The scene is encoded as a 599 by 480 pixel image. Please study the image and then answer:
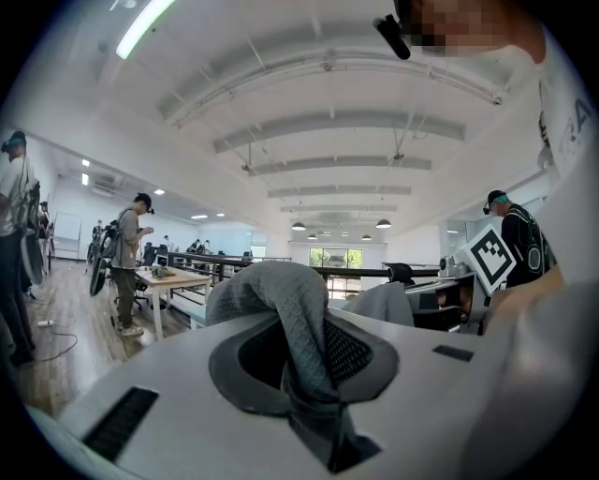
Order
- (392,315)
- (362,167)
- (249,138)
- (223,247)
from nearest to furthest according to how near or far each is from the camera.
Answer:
(392,315) → (249,138) → (362,167) → (223,247)

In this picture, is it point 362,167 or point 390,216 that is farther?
point 390,216

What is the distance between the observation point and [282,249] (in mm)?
5628

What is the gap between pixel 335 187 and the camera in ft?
15.936

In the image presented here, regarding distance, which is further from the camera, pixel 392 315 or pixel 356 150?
pixel 356 150

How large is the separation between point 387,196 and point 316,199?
8.970ft

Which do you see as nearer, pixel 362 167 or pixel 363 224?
pixel 362 167

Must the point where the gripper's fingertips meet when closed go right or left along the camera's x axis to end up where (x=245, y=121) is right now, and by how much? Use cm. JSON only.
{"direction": "left", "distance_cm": 109.1}

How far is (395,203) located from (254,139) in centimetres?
560.8

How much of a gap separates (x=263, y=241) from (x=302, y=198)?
7.567 ft

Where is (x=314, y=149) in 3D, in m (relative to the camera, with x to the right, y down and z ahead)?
(0.382, -2.258, 3.206)

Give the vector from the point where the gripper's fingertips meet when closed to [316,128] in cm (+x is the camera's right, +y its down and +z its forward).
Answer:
(31.5, -214.1, 216.1)

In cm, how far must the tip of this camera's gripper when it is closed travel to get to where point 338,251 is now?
566.1

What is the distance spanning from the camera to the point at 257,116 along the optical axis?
2.162 metres

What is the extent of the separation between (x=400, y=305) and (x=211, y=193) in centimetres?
390.9

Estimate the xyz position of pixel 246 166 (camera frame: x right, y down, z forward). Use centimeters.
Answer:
(-111.5, -152.4, 267.3)

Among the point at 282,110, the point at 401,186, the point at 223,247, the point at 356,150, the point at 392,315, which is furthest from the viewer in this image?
the point at 223,247

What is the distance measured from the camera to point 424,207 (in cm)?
359.3

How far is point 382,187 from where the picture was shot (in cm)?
441.9

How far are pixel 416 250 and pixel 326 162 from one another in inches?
166.77

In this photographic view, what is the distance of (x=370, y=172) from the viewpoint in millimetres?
3811

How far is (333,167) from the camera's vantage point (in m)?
3.547

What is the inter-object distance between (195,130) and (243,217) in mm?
2759

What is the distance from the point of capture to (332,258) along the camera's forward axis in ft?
18.066

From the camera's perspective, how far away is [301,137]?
280.0 centimetres

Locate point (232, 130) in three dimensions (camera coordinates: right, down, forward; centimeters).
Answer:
(-144.8, -233.5, 243.7)

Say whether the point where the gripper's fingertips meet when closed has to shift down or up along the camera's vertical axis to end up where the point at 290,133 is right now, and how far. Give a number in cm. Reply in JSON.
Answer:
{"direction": "up", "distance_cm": 213.9}
